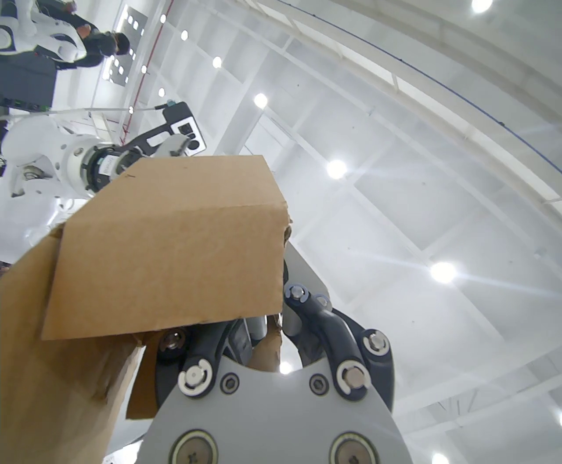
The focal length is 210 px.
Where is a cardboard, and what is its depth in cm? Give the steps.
Location: (172, 245)
Endpoints: (60, 253), (284, 233)
Size in pixels = √((284 − 60)² + (253 − 233)²) = 225 px
Actual size ≈ 7.2 cm
Distance = focal length × actual size / size in pixels = 210 × 7.2 / 225 = 6.7 cm
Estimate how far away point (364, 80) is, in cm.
433.4
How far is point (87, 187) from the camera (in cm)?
23.3
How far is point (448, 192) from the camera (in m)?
3.90
